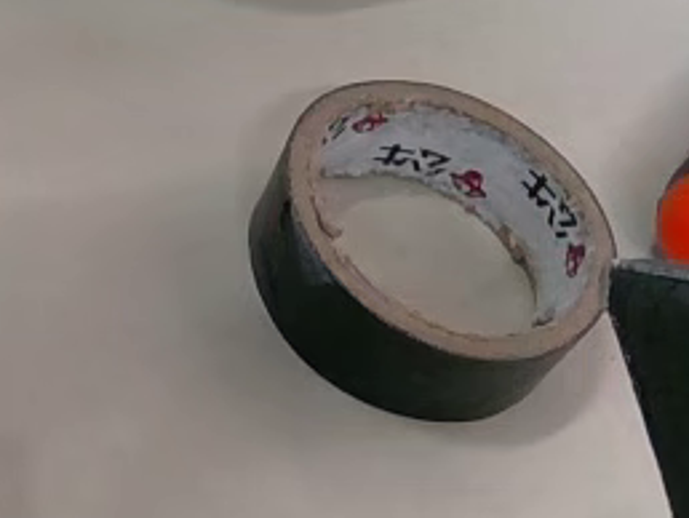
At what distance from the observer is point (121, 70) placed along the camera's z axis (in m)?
0.16

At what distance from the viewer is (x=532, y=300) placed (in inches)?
6.27

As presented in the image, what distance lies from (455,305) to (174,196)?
44 millimetres

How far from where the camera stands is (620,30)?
0.702ft

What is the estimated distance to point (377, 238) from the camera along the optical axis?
158 mm

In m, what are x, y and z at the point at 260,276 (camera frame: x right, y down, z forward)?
(-0.012, 0.002, 0.149)

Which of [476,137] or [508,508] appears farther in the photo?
[476,137]

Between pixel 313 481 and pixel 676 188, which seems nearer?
pixel 313 481

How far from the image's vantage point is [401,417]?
14.4cm

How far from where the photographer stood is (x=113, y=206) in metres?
0.15

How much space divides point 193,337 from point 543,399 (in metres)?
0.05

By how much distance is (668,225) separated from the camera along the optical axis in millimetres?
184

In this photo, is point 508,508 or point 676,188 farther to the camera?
point 676,188

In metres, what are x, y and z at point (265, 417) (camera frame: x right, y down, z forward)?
(-0.010, 0.021, 0.137)

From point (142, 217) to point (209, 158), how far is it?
0.02 metres

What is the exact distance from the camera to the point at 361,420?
14.2cm

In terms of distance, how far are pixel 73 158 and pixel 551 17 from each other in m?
0.10

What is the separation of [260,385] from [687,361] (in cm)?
6.2

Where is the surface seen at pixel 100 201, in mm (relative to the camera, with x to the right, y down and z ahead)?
(-35, -8, 148)

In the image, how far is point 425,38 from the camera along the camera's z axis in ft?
0.63

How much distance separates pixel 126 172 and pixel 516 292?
6.0 cm
